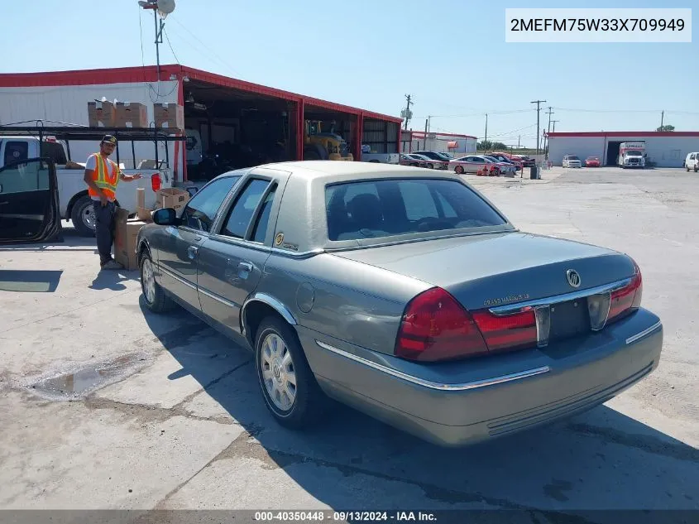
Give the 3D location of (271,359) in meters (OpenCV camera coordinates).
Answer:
(-0.49, 0.62, 3.62)

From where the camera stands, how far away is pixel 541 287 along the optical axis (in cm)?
277

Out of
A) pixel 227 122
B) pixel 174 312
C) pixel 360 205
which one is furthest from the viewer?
pixel 227 122

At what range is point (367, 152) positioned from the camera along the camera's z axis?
33719 millimetres

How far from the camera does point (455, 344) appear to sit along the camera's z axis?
261 cm

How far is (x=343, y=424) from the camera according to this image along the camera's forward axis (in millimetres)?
3695

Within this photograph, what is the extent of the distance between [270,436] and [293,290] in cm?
97

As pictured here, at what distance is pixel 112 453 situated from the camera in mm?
3367

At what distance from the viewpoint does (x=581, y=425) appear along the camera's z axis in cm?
366

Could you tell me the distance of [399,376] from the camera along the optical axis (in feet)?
8.64

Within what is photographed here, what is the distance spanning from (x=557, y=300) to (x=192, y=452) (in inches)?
88.0

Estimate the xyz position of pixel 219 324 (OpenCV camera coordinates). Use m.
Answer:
(-0.98, 0.47, 4.29)

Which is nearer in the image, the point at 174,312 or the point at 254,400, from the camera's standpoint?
the point at 254,400

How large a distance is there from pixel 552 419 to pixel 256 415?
192 cm

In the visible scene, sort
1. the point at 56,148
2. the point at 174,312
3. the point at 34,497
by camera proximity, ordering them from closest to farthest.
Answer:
the point at 34,497, the point at 174,312, the point at 56,148

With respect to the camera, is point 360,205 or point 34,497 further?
point 360,205

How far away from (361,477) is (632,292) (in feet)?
6.17

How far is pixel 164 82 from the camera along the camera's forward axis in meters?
14.8

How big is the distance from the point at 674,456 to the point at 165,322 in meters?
4.55

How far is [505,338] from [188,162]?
18246 millimetres

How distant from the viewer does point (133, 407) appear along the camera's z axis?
3.96 m

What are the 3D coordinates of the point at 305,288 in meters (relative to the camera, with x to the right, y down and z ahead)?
(-0.24, 0.15, 3.17)
